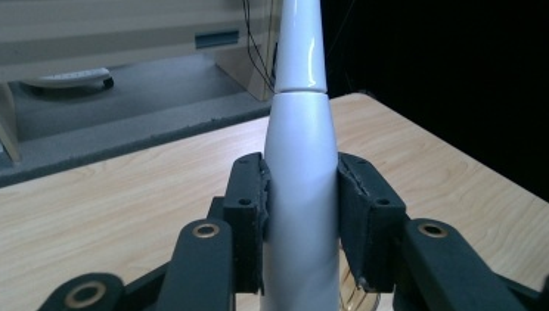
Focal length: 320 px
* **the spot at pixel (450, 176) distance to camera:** 46.4 centimeters
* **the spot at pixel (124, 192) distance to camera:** 37.6 centimeters
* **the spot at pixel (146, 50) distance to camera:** 127.1 centimeters
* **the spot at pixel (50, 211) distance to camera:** 34.1 centimeters
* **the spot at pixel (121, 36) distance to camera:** 118.5 centimeters
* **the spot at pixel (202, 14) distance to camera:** 131.1 centimeters
